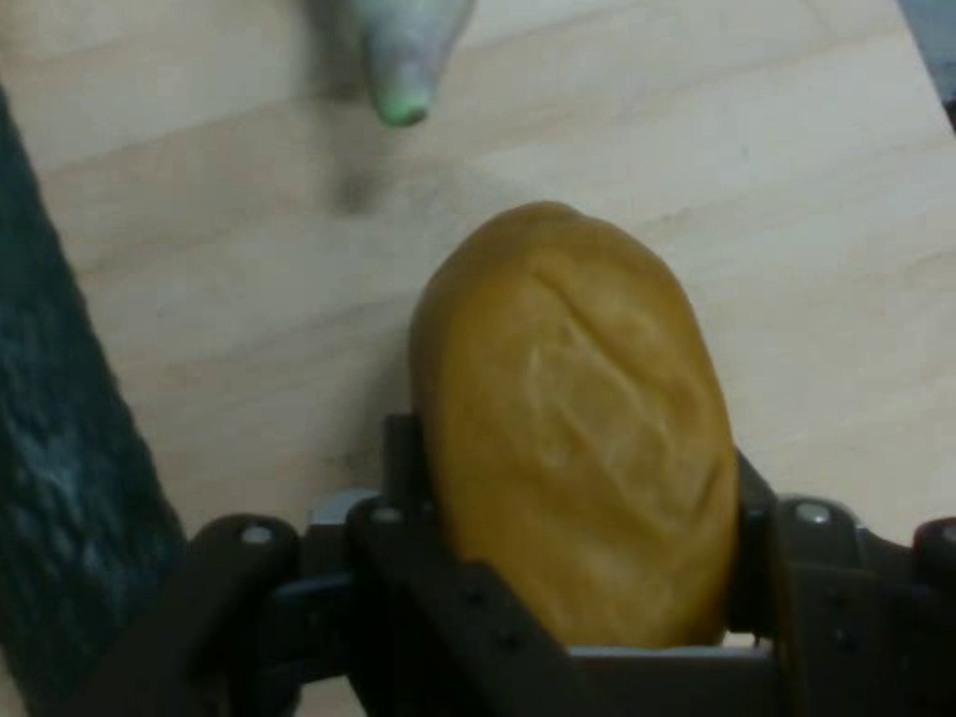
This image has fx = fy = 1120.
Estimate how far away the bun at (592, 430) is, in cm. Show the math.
Real size ≈ 3.9 cm
Opposite edges: (431, 472), (723, 397)
Size in the image = √((723 − 431)² + (472 − 397)²) = 301 px
Distance = focal length × real size ÷ size in the image = 1120 × 3.9 ÷ 301 = 14.5 cm
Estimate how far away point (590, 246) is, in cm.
15.0
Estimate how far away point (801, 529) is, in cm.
13.4
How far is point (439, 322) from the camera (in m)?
0.150
